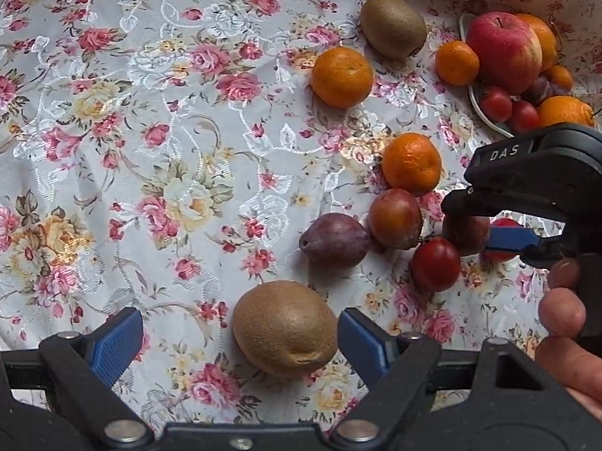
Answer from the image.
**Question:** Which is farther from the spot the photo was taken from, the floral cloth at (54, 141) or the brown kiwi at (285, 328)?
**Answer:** floral cloth

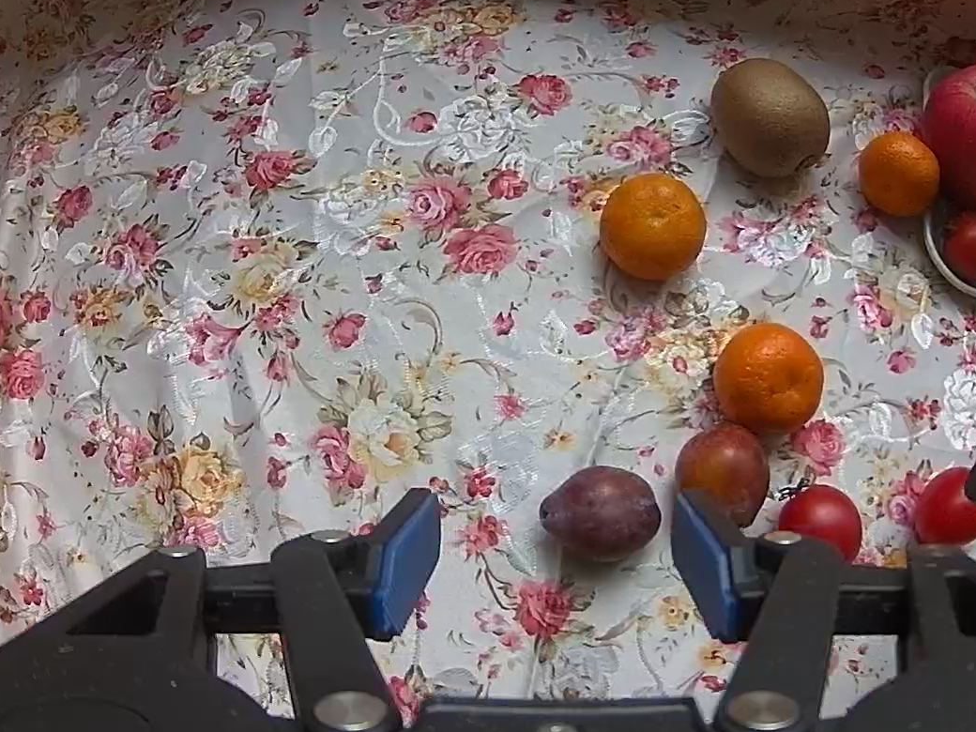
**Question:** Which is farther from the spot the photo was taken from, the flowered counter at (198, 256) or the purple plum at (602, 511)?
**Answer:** flowered counter

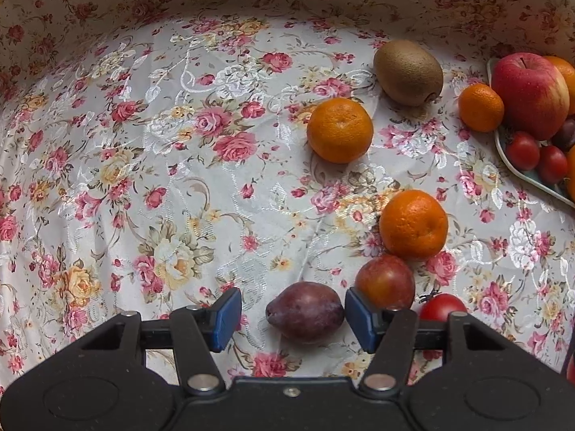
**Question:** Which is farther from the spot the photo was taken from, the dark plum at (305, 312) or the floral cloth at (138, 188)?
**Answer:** floral cloth

